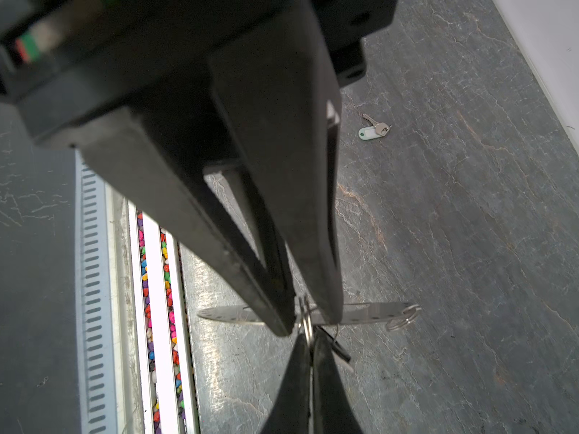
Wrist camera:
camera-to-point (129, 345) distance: 0.35 m.
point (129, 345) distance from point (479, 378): 0.48 m.
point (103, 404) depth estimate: 0.33 m.
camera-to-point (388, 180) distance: 0.39 m.
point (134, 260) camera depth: 0.37 m.
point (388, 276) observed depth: 0.36 m.
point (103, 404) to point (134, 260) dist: 0.16 m.
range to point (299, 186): 0.06 m.
